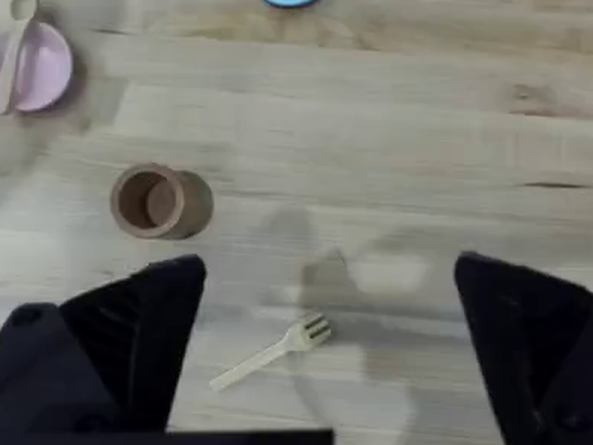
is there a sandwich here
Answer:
No
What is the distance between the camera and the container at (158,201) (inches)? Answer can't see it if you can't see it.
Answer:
About 18.5 inches
